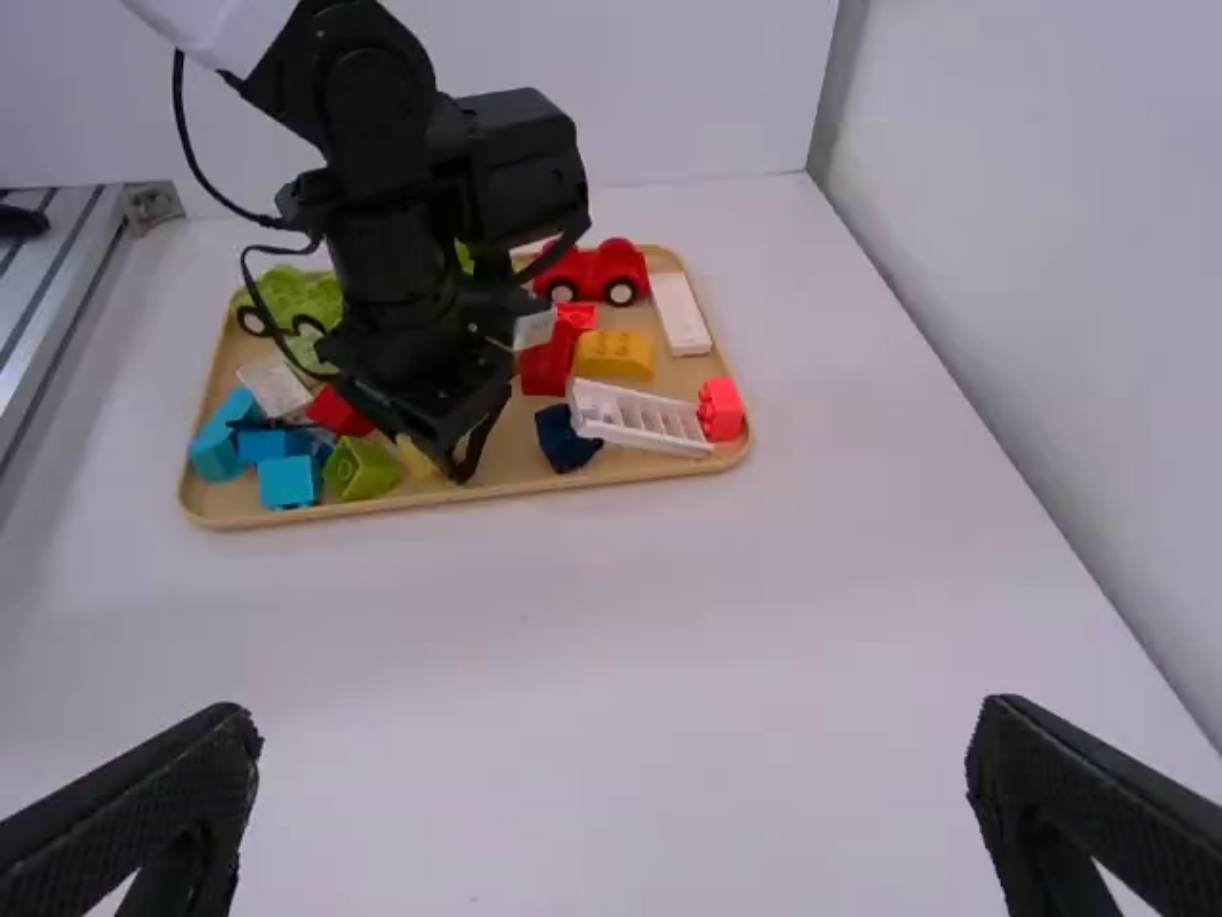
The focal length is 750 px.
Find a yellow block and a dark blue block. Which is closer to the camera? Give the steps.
Yellow block: pixel (611, 352), depth ≈ 55.6 cm
Dark blue block: pixel (564, 440), depth ≈ 47.8 cm
Compare the depths: 47.8 < 55.6
Answer: dark blue block
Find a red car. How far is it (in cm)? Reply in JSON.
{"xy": [594, 274], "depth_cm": 61.6}
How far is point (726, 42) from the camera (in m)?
0.69
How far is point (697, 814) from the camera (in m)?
0.36
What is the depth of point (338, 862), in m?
0.34
